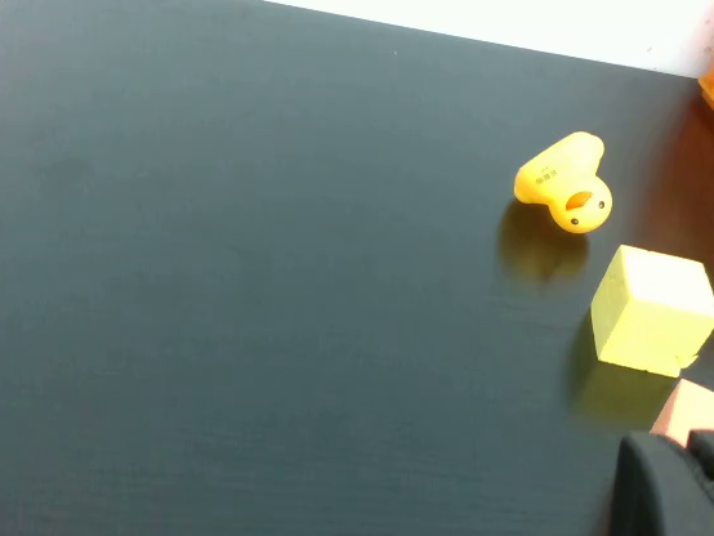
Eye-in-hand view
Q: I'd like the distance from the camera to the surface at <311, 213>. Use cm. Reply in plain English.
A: Relative to the camera, the surface at <311, 213> sits at a depth of 37.4 centimetres.
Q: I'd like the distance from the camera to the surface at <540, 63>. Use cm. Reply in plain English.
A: Relative to the camera, the surface at <540, 63> sits at a depth of 57.1 centimetres.
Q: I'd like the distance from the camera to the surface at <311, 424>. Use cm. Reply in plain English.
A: Relative to the camera, the surface at <311, 424> sits at a depth of 27.3 centimetres.
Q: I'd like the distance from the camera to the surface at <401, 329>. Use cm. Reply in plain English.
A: Relative to the camera, the surface at <401, 329> sits at a depth of 32.0 centimetres.
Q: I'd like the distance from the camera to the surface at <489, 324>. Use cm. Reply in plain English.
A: Relative to the camera, the surface at <489, 324> sits at a depth of 33.2 centimetres.
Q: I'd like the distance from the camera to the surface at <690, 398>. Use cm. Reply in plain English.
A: Relative to the camera, the surface at <690, 398> sits at a depth of 26.6 centimetres.
